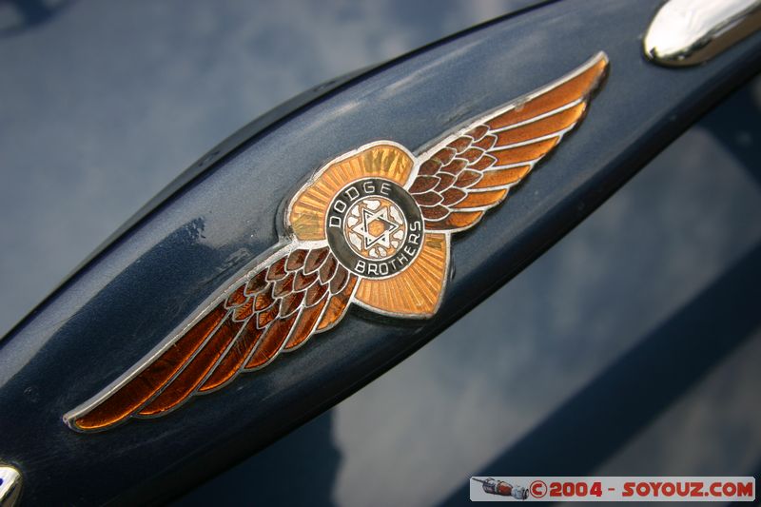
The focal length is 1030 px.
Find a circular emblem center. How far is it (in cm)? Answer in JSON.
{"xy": [374, 227], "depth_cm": 21.2}
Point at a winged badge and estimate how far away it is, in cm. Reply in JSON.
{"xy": [353, 250], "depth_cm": 21.0}
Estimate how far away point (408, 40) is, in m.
0.25
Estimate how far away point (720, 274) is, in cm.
25.4
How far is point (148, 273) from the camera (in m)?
0.21
